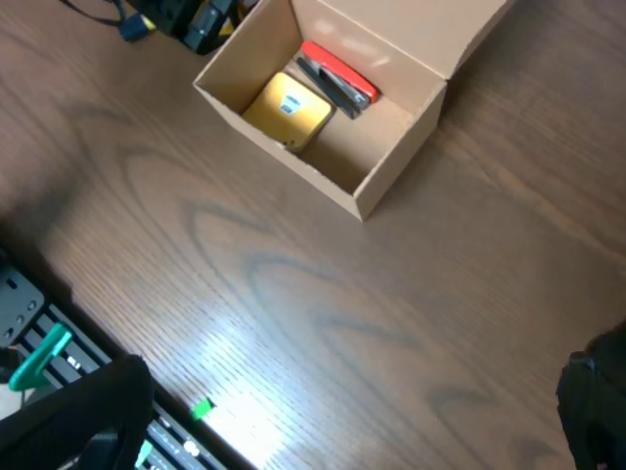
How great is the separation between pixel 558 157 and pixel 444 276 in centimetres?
17.6

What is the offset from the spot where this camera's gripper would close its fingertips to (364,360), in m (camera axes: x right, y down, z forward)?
(0.045, 0.094, 0.333)

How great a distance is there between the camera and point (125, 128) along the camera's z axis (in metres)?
0.523

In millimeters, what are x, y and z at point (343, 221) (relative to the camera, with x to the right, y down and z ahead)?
(34, -15, 455)

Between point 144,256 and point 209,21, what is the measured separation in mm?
257

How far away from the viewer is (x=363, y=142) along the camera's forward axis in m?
0.462

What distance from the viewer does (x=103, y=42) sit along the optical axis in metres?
0.549

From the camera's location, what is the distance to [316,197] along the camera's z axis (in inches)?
18.32

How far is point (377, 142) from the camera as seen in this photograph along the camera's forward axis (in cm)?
45.9

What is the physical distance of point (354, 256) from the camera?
0.447m

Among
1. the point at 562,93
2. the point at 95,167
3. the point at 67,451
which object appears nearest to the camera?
the point at 67,451

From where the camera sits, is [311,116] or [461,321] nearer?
[461,321]

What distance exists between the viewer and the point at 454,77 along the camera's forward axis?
45.9cm

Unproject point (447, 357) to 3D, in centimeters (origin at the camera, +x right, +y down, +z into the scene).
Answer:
(13.5, 12.2, 41.3)

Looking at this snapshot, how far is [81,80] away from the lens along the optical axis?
1.790ft

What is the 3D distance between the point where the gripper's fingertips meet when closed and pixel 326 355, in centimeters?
35.3

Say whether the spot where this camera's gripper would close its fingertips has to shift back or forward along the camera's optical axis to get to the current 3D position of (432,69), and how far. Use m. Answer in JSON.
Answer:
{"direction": "forward", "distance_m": 0.267}

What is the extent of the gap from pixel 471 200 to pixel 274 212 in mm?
212

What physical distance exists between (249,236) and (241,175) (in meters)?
0.071

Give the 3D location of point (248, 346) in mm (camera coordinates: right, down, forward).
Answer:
(-67, 117, 452)

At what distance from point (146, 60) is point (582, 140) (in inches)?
20.17

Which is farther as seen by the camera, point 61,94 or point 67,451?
point 61,94

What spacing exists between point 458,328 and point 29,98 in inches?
22.88

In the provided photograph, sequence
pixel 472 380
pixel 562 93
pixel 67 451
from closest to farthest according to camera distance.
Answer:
pixel 67 451
pixel 472 380
pixel 562 93

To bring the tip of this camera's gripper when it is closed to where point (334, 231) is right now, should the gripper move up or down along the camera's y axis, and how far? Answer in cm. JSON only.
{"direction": "up", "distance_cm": 3.8}

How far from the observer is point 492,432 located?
0.394 meters

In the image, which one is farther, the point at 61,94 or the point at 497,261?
the point at 61,94
